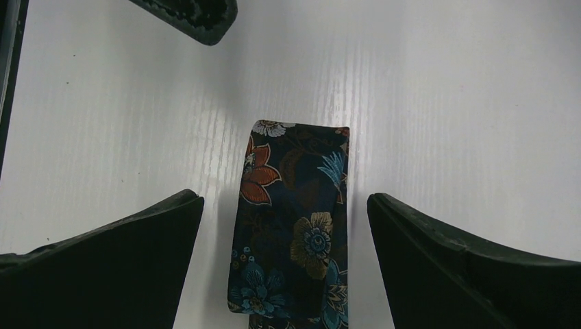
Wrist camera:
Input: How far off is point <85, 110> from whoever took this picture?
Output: It's 18.7 centimeters away.
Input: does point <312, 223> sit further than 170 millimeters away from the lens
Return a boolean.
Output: False
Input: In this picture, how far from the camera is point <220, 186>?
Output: It's about 17.8 centimeters away.
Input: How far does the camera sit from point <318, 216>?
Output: About 11.9 centimeters from the camera.
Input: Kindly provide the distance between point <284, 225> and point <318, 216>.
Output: Estimated: 1.4 centimeters.
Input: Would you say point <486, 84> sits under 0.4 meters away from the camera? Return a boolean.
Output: True
